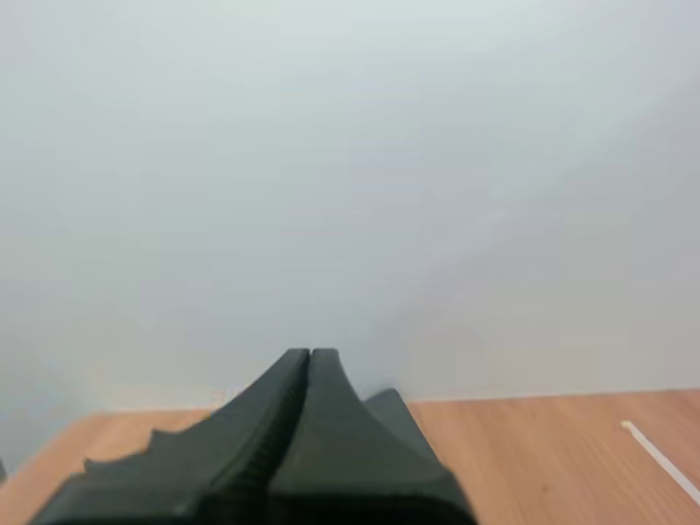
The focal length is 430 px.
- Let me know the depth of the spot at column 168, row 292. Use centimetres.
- Approximately 43.4 centimetres
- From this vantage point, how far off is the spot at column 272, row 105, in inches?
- Approximately 14.4 inches
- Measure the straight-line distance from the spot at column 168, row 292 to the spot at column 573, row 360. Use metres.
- Approximately 0.421 metres
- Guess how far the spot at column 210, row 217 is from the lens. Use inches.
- Approximately 16.0 inches
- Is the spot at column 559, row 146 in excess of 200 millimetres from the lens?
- Yes
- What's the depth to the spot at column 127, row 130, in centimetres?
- Approximately 37.8 centimetres
